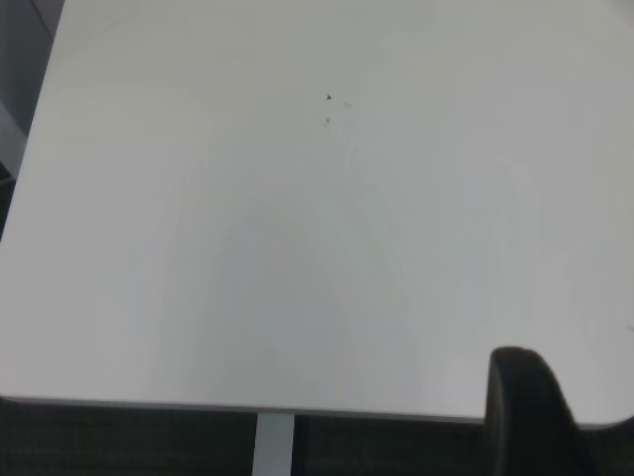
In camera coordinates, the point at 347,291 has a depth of 497 millimetres.
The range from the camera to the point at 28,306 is 502 millimetres.
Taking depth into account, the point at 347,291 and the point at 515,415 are 398 millimetres apart.
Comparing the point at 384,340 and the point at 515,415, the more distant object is the point at 384,340.
